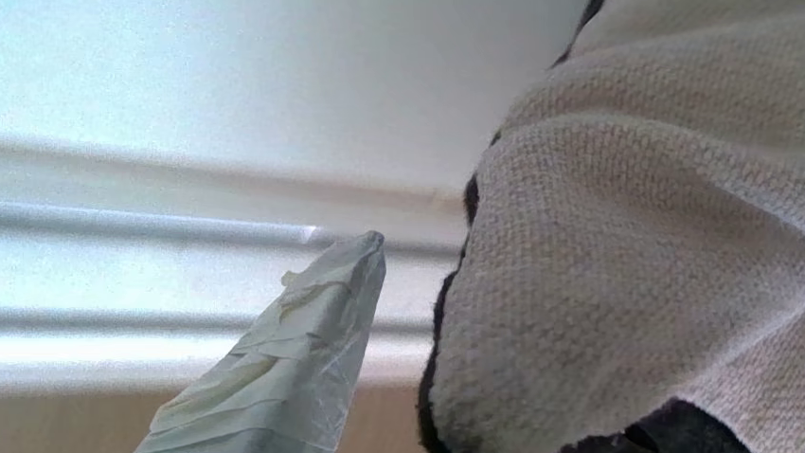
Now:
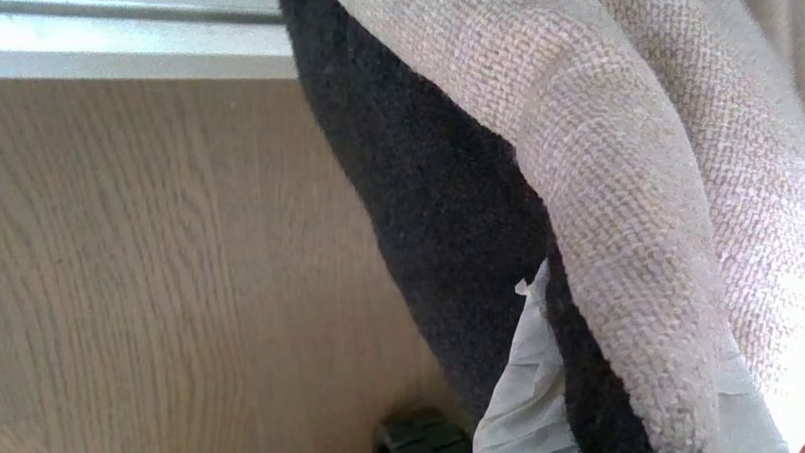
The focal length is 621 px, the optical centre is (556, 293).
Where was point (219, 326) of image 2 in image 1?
out of view
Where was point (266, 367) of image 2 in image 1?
out of view
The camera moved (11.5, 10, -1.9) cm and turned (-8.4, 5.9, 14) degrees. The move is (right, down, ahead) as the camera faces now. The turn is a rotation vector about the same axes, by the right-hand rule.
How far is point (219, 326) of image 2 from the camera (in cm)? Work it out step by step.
Same point in image 1: out of view, so can't triangulate
Depth by eye ≈ 46.0 cm
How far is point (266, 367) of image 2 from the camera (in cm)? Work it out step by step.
Same point in image 1: out of view, so can't triangulate
Depth by eye ≈ 48.6 cm
